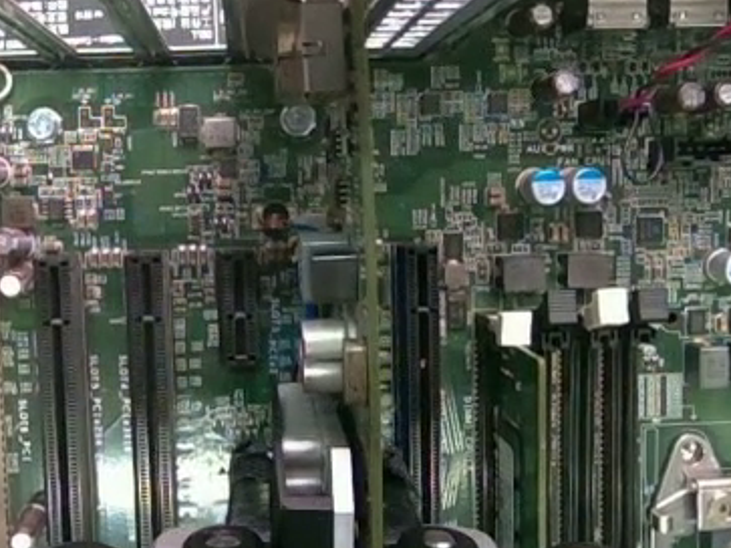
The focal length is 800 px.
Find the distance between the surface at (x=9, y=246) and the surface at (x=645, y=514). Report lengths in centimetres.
16.3 centimetres.
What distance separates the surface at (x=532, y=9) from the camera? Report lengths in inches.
6.9 inches.
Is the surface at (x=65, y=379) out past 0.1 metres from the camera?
Yes.
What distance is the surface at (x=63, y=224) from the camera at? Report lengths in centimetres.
17.6 centimetres.
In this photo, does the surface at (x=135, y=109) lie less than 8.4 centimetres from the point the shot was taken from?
No.
